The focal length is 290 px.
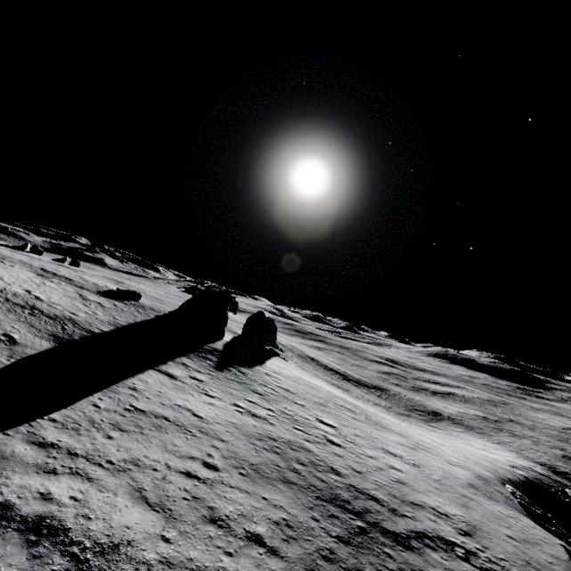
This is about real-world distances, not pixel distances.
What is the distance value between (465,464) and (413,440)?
15.3 feet

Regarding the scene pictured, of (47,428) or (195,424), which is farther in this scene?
(195,424)

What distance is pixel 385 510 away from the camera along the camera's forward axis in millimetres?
12319

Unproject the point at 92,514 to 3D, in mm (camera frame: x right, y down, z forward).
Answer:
(-5245, 6251, 7734)

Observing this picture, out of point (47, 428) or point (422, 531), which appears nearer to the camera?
point (47, 428)

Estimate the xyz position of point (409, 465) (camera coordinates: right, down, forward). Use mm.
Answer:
(7954, 11603, 18304)

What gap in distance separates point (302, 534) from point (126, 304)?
108 ft

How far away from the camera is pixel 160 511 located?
8.52 meters

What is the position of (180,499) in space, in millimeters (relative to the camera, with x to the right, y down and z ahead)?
(-3374, 6960, 9189)

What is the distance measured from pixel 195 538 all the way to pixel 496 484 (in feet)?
93.6

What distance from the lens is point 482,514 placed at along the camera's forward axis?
15.2 metres

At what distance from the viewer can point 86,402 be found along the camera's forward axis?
1288 cm

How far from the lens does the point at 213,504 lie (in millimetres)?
9439

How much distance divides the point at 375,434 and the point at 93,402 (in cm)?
1946

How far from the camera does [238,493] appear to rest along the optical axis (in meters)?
10.3

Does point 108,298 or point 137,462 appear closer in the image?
point 137,462

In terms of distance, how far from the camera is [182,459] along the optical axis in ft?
36.6

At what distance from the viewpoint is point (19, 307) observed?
19896 mm

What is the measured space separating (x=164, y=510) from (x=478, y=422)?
273 feet

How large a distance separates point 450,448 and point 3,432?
41724 millimetres

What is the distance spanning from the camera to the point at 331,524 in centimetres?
1041

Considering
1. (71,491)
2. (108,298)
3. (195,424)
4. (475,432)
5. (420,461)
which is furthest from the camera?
(475,432)

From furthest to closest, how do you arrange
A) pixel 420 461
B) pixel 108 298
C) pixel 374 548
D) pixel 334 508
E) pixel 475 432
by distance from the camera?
pixel 475 432, pixel 108 298, pixel 420 461, pixel 334 508, pixel 374 548
